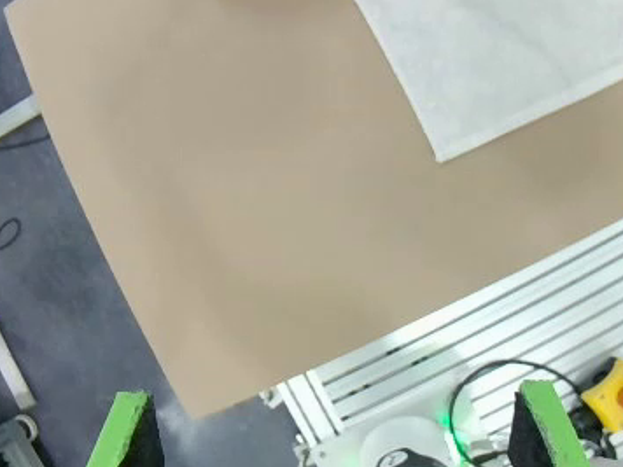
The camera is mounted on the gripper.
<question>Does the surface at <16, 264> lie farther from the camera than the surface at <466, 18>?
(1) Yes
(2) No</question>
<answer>1</answer>
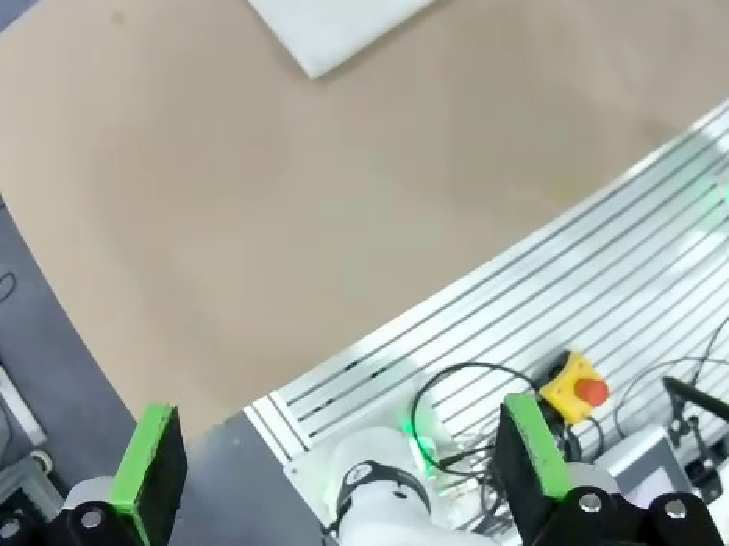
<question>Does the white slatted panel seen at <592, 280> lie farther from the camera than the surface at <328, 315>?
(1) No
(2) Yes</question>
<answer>2</answer>
